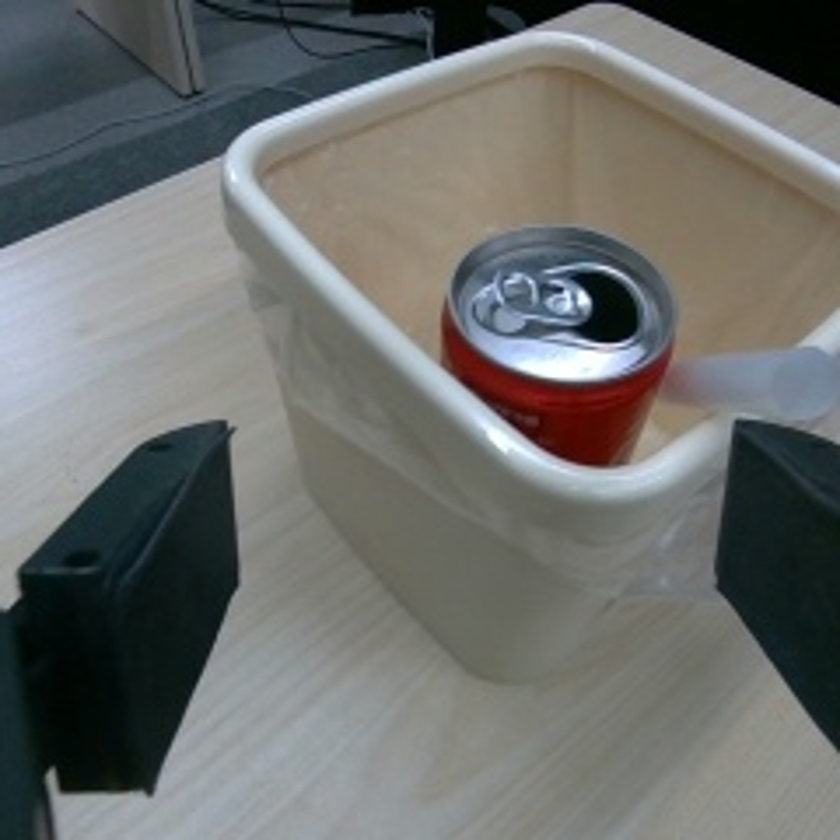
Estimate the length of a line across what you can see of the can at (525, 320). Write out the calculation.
Real span ≈ 5.3 cm
Edges: (448, 286), (659, 380)
Span in pixels = √((659 - 448)² + (380 - 286)²) = 231 px
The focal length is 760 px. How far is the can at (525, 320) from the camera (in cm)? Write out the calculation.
Depth = focal length · real span / span in pixels = 760 · 5.3 / 231 = 17.4 cm
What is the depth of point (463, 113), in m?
0.269
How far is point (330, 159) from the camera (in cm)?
24.0
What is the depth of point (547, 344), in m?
0.172
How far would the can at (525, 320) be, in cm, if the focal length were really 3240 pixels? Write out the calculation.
Depth = focal length · real span / span in pixels = 3240 · 5.3 / 231 = 74.3 cm
